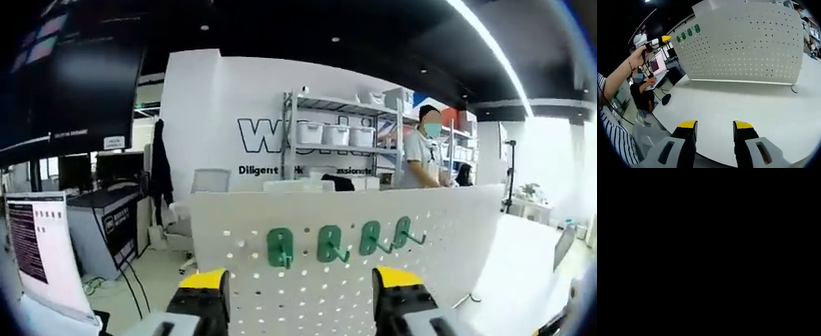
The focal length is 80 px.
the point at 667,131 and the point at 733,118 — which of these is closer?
the point at 733,118

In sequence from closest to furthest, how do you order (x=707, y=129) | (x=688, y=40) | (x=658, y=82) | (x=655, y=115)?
1. (x=707, y=129)
2. (x=688, y=40)
3. (x=655, y=115)
4. (x=658, y=82)

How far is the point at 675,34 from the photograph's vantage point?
0.361m

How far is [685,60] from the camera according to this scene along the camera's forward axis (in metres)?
0.471

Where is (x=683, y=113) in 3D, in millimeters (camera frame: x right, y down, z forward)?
(-126, 144, 336)

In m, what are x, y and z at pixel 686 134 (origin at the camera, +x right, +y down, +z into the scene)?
(-0.025, 0.054, 0.066)

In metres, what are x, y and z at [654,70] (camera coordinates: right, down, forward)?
(-0.677, -0.174, 0.749)

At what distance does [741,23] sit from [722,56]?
0.176 metres

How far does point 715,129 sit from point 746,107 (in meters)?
0.141

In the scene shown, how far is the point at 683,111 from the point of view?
1.148ft

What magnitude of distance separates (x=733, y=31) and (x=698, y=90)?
0.357 m

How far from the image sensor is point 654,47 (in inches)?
10.52

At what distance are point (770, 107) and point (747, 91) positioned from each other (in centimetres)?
13.1

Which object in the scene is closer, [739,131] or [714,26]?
[739,131]

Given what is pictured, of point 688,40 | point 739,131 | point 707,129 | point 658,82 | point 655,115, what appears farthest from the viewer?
point 658,82

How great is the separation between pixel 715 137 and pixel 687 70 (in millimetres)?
457

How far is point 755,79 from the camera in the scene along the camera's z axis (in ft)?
1.061

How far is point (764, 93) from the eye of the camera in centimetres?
26.3

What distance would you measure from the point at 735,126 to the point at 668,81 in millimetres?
3355

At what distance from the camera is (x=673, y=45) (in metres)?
0.428

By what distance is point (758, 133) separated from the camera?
158mm

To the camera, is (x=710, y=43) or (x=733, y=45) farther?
(x=710, y=43)

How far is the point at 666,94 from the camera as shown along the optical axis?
50.4cm
